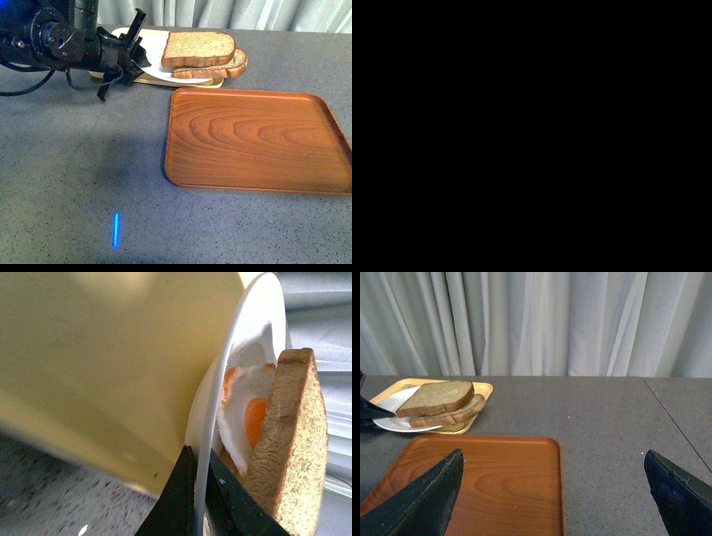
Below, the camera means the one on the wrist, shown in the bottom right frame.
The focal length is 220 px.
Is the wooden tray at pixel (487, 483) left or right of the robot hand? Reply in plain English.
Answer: The wooden tray at pixel (487, 483) is positioned to the gripper's left.
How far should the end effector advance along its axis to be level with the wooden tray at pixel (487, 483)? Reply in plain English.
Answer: In the pointing direction, the distance still to close between the jaws and the wooden tray at pixel (487, 483) is 174 mm.
